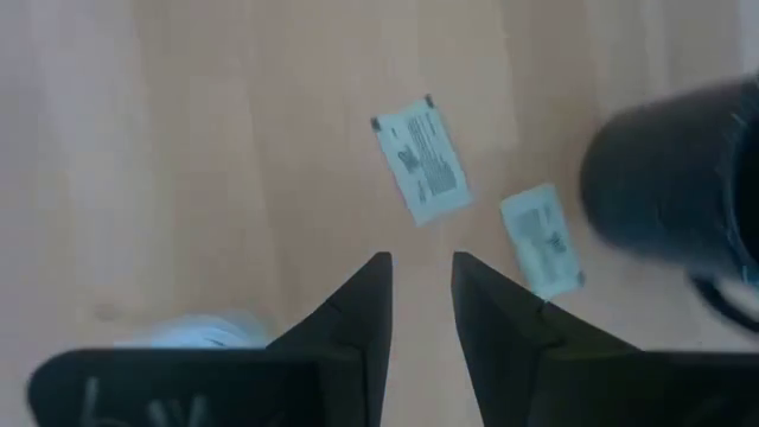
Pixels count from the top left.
What planar nudge makes the fingers point straight at the black mug, in centimetres? A rough figure will do. Answer in a sentence.
The offset is 11 cm right and 2 cm up.
Teleop check — nudging the hand 8 cm forward, would it still be short of the black mug? Answer yes or no.
no
